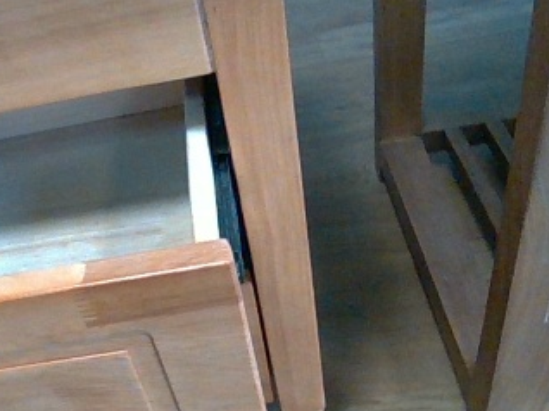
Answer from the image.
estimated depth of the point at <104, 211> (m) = 0.446
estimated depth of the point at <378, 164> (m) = 0.882
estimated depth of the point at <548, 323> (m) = 0.492
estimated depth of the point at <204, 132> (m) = 0.375
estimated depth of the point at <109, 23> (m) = 0.317
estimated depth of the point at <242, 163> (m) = 0.379
